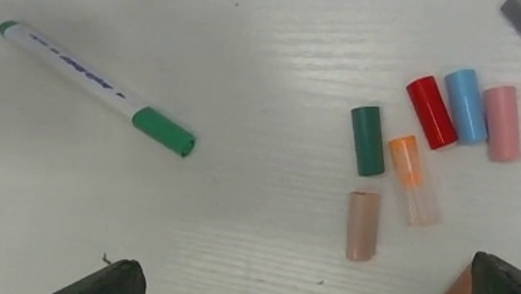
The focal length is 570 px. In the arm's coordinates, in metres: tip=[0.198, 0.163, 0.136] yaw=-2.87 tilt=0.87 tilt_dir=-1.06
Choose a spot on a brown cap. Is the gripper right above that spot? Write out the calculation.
Brown cap: pixel (366, 202)
Where the gripper would land: (382, 232)
Error right in the picture ~ -0.007 m
Error up in the picture ~ 0.013 m
Picture right, in the arm's axes = (cos(yaw), sin(yaw)) = (cos(-2.87), sin(-2.87)) = (-0.963, -0.268)
Picture up, in the arm's axes = (-sin(yaw), cos(yaw)) = (0.268, -0.963)
Move = error right * picture right + error up * picture up = -0.007 * (-0.963, -0.268) + 0.013 * (0.268, -0.963) = (0.010, -0.011) m
Goal = tip + move = (0.198, 0.163) + (0.010, -0.011) = (0.208, 0.152) m
Distance to move = sqrt(0.010**2 + (-0.011)**2) = 0.015 m
Lined up (within 0.02 m)? 0.015 < 0.02, so yes
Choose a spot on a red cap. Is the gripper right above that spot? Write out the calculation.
Red cap: pixel (423, 90)
Where the gripper would land: (382, 232)
Error right in the picture ~ 0.020 m
Error up in the picture ~ 0.062 m
Picture right, in the arm's axes = (cos(yaw), sin(yaw)) = (cos(-2.87), sin(-2.87)) = (-0.963, -0.268)
Picture up, in the arm's axes = (-sin(yaw), cos(yaw)) = (0.268, -0.963)
Move = error right * picture right + error up * picture up = 0.020 * (-0.963, -0.268) + 0.062 * (0.268, -0.963) = (-0.003, -0.065) m
Goal = tip + move = (0.198, 0.163) + (-0.003, -0.065) = (0.195, 0.098) m
Distance to move = sqrt((-0.003)**2 + (-0.065)**2) = 0.065 m
Lined up (within 0.02 m)? 0.065 >= 0.02, so no
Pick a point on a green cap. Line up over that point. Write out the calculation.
Green cap: pixel (366, 116)
Where the gripper would land: (382, 232)
Error right in the picture ~ -0.005 m
Error up in the picture ~ 0.051 m
Picture right, in the arm's axes = (cos(yaw), sin(yaw)) = (cos(-2.87), sin(-2.87)) = (-0.963, -0.268)
Picture up, in the arm's axes = (-sin(yaw), cos(yaw)) = (0.268, -0.963)
Move = error right * picture right + error up * picture up = -0.005 * (-0.963, -0.268) + 0.051 * (0.268, -0.963) = (0.018, -0.048) m
Goal = tip + move = (0.198, 0.163) + (0.018, -0.048) = (0.216, 0.115) m
Distance to move = sqrt(0.018**2 + (-0.048)**2) = 0.051 m
Lined up already (within 0.02 m)? 0.051 >= 0.02, so no
